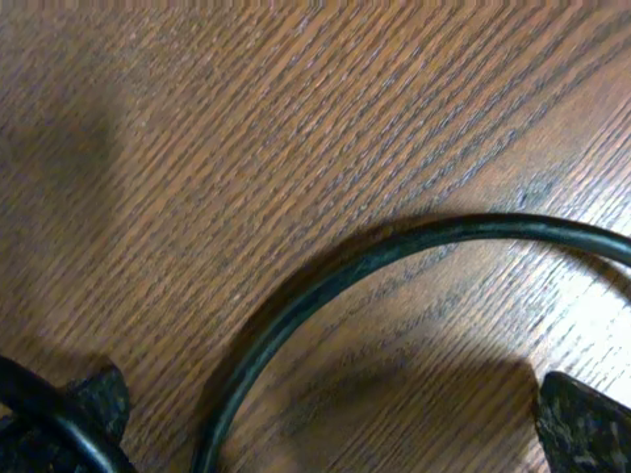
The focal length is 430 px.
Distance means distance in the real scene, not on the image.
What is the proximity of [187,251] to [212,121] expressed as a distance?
0.03m

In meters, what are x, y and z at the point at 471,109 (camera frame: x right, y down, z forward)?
(0.035, -0.029, 0.094)

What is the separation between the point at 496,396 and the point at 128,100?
0.11 meters

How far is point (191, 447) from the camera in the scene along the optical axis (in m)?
0.10

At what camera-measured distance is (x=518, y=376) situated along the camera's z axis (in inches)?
3.65

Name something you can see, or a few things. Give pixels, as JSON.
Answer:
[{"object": "black cord", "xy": [444, 237]}]

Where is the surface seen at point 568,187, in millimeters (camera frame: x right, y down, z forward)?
(57, -11, 93)

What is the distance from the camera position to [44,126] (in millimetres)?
100

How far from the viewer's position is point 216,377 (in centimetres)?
9.6

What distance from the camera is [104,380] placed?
89 mm

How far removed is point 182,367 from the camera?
0.318 feet

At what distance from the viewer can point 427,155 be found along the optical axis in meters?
0.10

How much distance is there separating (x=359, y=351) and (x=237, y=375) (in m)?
0.03

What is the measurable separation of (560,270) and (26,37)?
0.13 meters

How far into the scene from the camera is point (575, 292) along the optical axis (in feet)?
0.30
